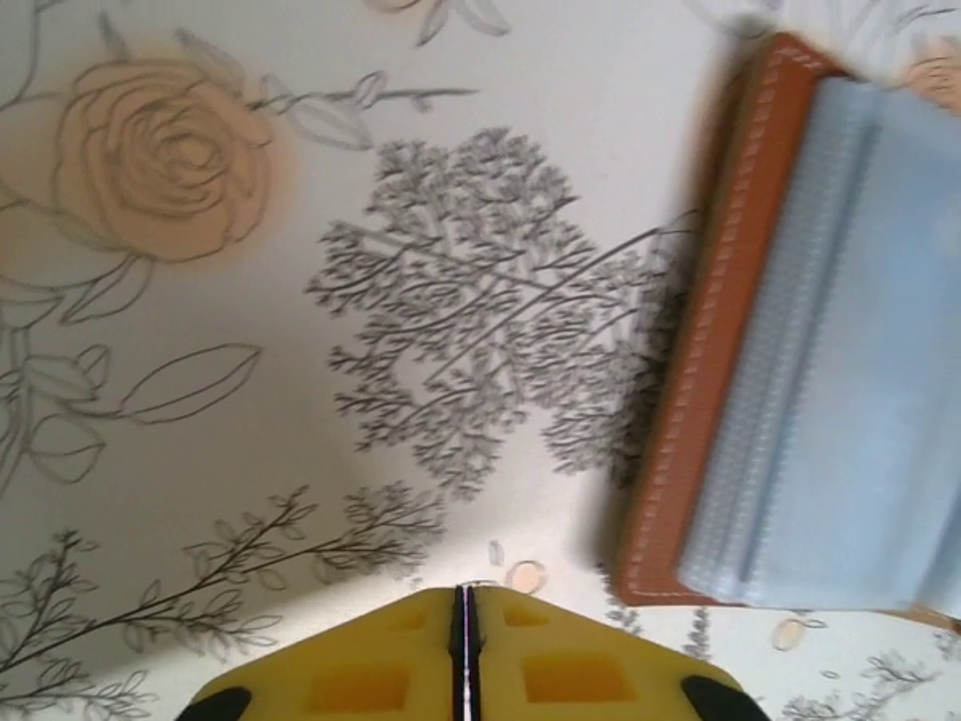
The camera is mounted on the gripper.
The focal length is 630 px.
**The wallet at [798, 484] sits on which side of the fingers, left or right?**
right

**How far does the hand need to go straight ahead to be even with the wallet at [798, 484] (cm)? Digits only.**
2.6

